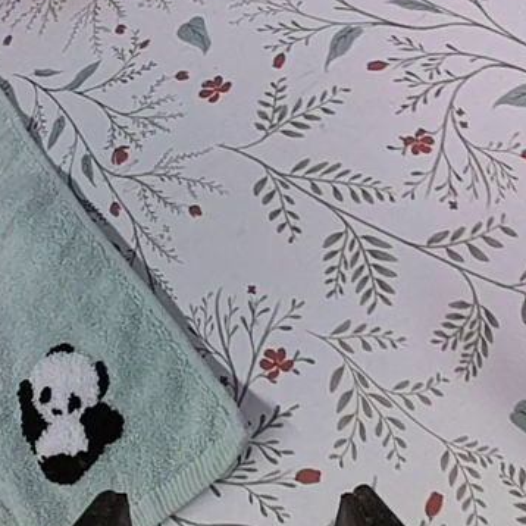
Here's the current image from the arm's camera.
Is the gripper's right side, from the camera's view, the side facing the panda?
Answer:
no
Poking the panda so it moves toward the image's vertical centre line: right or left side?
Answer:
left
In a left-to-right mirrored copy of this picture, which half holds the green towel at <13, 379>: left or right?
Answer:
right
